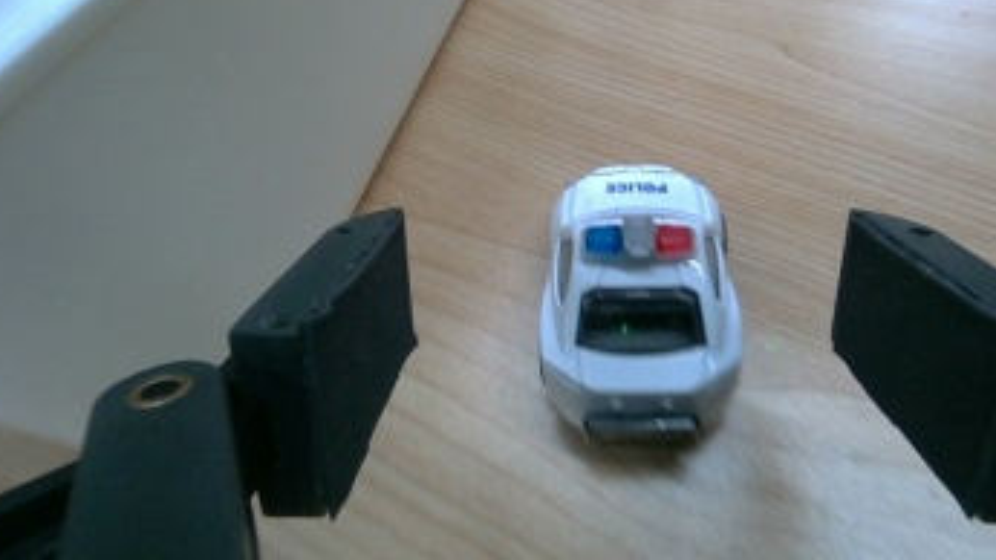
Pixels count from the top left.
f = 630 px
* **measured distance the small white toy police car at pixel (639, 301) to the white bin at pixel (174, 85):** 8.9cm
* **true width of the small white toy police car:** 3.8cm
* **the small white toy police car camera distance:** 11.9cm
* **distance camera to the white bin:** 10.3cm
